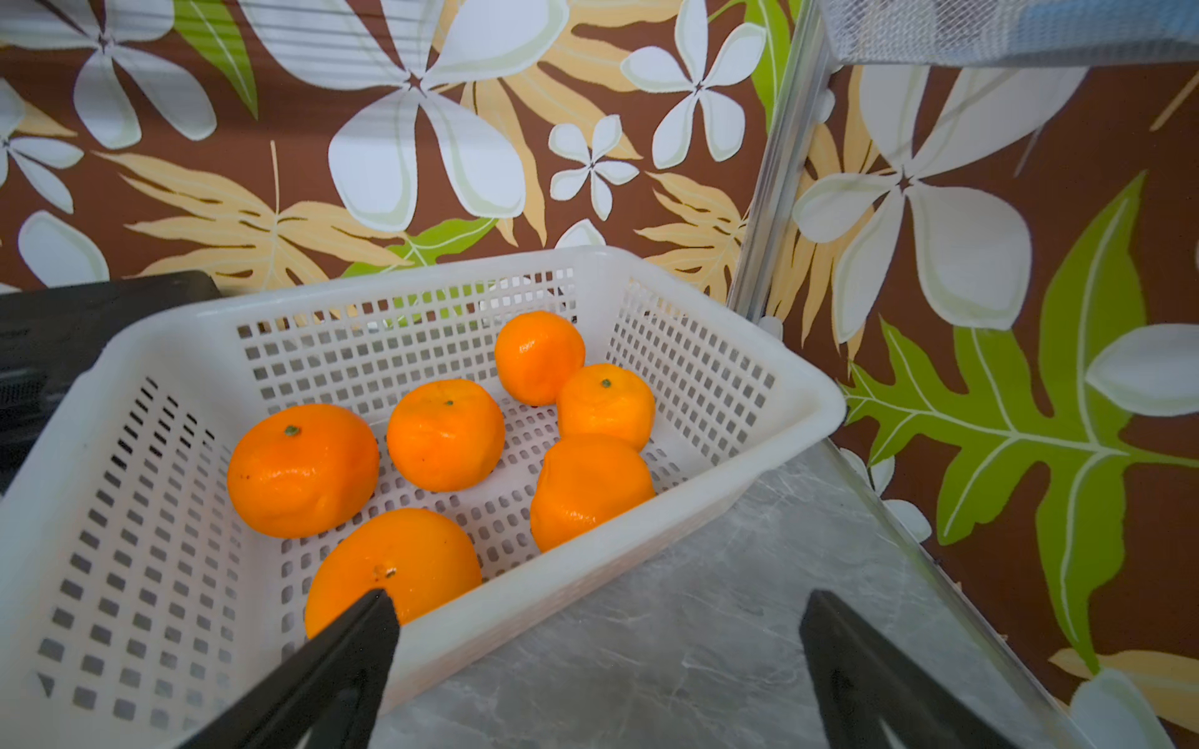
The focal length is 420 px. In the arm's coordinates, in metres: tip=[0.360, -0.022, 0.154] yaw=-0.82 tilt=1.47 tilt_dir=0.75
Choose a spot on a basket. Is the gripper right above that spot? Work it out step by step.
Basket: pixel (804, 394)
Going straight down, the gripper lands: below the image
Gap right in the image: about 0.121 m
Gap up in the image: about 0.149 m
Image right, in the arm's axes = (cos(yaw), sin(yaw)) = (cos(-0.82), sin(-0.82)) = (0.682, -0.731)
Image up, in the arm's axes = (-sin(yaw), cos(yaw)) = (0.731, 0.682)
Move = gap right * image right + gap up * image up = 0.121 * (0.682, -0.731) + 0.149 * (0.731, 0.682) = (0.191, 0.013) m
New position = tip + move = (0.360, -0.022) + (0.191, 0.013) = (0.551, -0.009) m
Distance to move = sqrt(0.191^2 + 0.013^2) = 0.191 m
Lined up (within 0.02 m)? 0.191 >= 0.02, so no
